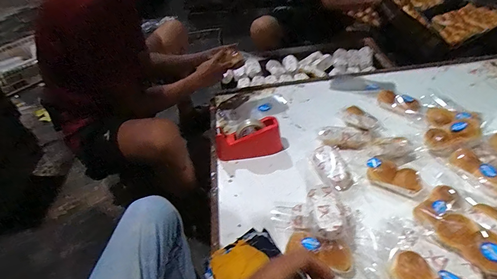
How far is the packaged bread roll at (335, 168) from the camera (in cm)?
82.9
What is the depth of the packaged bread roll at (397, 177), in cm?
79.0
